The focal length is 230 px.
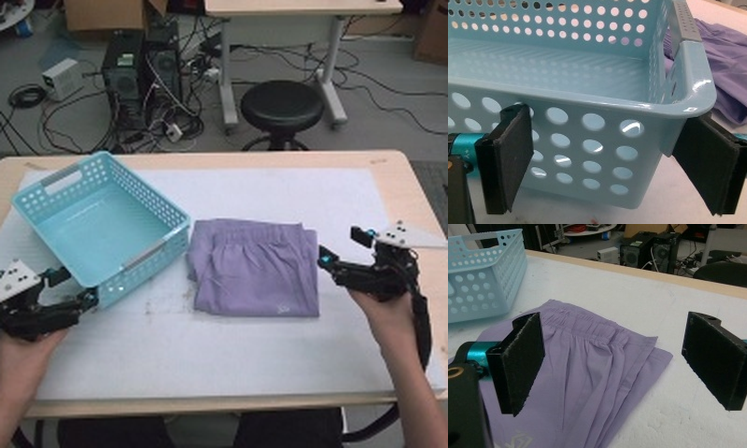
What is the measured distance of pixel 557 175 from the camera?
0.382 feet

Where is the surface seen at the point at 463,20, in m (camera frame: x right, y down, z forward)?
(-0.170, -0.116, 0.283)

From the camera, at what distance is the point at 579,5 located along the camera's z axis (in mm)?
251

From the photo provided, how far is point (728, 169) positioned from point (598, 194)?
0.223ft

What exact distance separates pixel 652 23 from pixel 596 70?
2.99 inches

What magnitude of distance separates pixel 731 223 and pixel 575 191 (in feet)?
0.369

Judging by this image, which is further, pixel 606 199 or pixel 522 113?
pixel 606 199

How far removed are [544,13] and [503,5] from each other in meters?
0.053

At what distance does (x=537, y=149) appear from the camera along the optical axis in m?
0.103

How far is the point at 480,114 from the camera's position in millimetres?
95

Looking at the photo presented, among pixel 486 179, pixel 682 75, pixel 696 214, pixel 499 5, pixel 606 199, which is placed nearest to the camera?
pixel 486 179

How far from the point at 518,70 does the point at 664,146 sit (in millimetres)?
203

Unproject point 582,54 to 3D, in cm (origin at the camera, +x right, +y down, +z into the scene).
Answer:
(-1.8, -6.8, 27.5)

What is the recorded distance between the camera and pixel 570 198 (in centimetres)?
15.7

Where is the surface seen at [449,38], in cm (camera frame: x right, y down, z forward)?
(-19.5, -9.8, 29.2)

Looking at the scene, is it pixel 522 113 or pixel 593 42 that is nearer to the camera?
pixel 522 113

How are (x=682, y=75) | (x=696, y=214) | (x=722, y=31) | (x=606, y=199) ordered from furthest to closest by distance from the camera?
(x=722, y=31), (x=696, y=214), (x=606, y=199), (x=682, y=75)

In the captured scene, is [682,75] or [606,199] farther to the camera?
[606,199]

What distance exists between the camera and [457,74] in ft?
0.781

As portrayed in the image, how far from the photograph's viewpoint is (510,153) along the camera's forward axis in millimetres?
71

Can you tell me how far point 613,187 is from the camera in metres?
0.112

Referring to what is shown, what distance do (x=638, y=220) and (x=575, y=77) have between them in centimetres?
14.7

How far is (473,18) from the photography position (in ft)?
0.916
